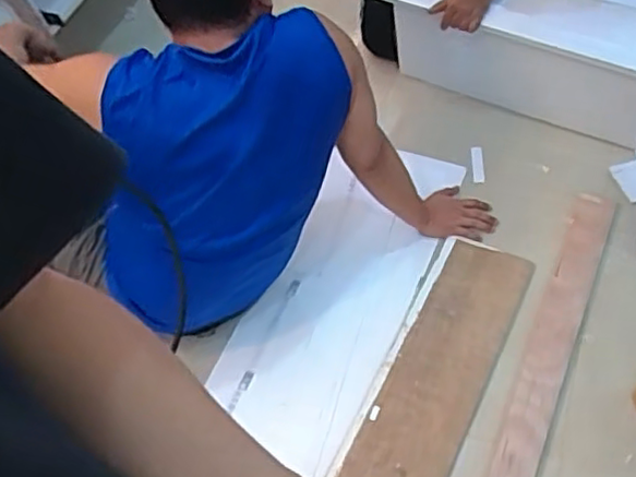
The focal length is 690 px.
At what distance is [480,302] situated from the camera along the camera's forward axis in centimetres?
146.2

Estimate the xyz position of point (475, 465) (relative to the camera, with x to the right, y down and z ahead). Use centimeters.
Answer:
(30.8, 43.7, 134.3)

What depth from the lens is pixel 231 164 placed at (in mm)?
1176

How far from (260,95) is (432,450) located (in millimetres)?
737

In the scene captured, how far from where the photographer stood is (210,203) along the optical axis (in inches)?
46.81

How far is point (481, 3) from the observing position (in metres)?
1.497

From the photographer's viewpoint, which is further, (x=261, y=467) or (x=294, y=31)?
(x=294, y=31)

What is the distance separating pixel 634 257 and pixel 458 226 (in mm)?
396

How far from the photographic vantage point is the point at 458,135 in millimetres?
1792

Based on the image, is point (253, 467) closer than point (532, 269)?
Yes

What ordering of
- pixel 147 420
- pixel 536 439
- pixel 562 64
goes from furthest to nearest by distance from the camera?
1. pixel 562 64
2. pixel 536 439
3. pixel 147 420

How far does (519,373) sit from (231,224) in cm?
63.2

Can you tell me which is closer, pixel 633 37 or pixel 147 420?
pixel 147 420

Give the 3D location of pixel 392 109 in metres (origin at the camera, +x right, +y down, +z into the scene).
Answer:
(0.204, -0.350, 1.858)

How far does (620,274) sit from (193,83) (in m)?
0.935

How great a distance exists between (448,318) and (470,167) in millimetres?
403

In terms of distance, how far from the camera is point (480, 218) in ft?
5.106

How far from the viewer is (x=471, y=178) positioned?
64.13 inches

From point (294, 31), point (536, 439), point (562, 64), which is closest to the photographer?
point (294, 31)

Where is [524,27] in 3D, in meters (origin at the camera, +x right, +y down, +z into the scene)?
(0.456, -0.470, 1.461)

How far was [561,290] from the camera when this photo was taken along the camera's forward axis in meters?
1.428

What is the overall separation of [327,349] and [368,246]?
0.835ft

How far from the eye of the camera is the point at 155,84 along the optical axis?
1105 mm
